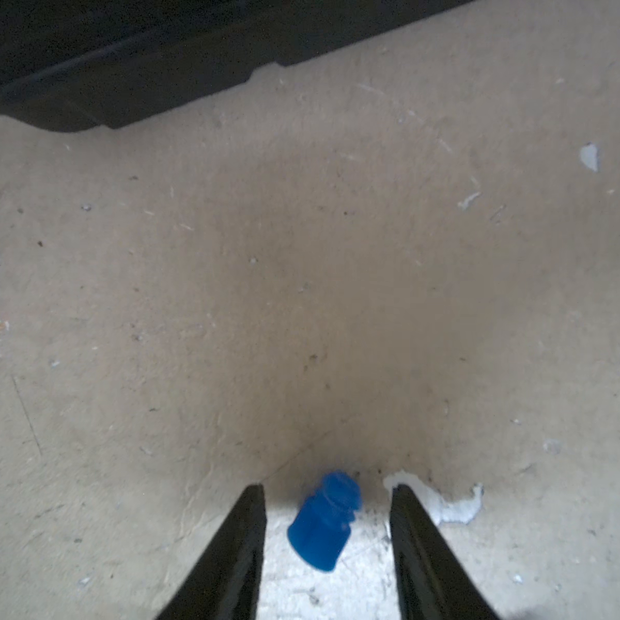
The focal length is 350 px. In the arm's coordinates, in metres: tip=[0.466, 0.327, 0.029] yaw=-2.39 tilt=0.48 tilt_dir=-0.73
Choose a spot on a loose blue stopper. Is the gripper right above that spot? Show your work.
Loose blue stopper: at (316, 531)
Going straight down, the gripper lands at: (328, 502)
Gap right in the image ≈ -0.003 m
Gap up in the image ≈ -0.006 m
Image right, in the arm's axes = (cos(yaw), sin(yaw)) = (cos(-2.39), sin(-2.39)) = (-0.731, -0.683)
Image up, in the arm's axes = (-sin(yaw), cos(yaw)) = (0.683, -0.731)
Move = gap right * image right + gap up * image up = -0.003 * (-0.731, -0.683) + (-0.006) * (0.683, -0.731) = (-0.002, 0.006) m
Target = tip + move = (0.466, 0.327) + (-0.002, 0.006) = (0.464, 0.333) m
Length of the move = sqrt((-0.002)^2 + 0.006^2) = 0.006 m
Lined up (within 0.02 m)? 0.006 < 0.02, so yes
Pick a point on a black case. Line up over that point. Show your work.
Black case: at (101, 64)
Going straight down, the gripper lands at: (328, 502)
Gap right in the image ≈ -0.049 m
Gap up in the image ≈ 0.099 m
Image right, in the arm's axes = (cos(yaw), sin(yaw)) = (cos(-2.39), sin(-2.39)) = (-0.731, -0.683)
Image up, in the arm's axes = (-sin(yaw), cos(yaw)) = (0.683, -0.731)
Move = gap right * image right + gap up * image up = -0.049 * (-0.731, -0.683) + 0.099 * (0.683, -0.731) = (0.103, -0.039) m
Target = tip + move = (0.466, 0.327) + (0.103, -0.039) = (0.569, 0.288) m
Length of the move = sqrt(0.103^2 + (-0.039)^2) = 0.110 m
Lined up before the move (within 0.02 m)? 0.110 >= 0.02, so no
